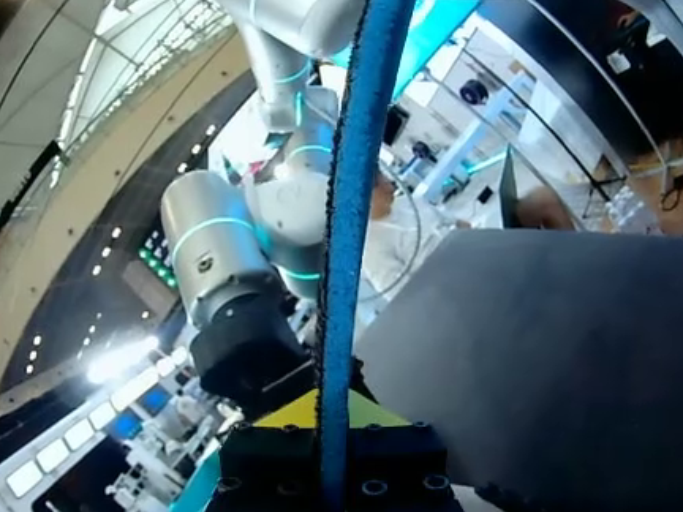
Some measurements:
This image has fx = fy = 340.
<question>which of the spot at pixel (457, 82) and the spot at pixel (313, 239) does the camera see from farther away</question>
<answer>the spot at pixel (457, 82)</answer>
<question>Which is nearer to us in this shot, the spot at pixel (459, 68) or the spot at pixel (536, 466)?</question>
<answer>the spot at pixel (536, 466)</answer>
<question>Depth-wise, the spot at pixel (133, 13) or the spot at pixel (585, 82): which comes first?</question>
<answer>the spot at pixel (585, 82)</answer>
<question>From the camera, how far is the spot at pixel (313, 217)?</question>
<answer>about 0.35 m</answer>
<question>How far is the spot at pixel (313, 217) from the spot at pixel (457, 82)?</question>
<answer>about 3.74 m</answer>
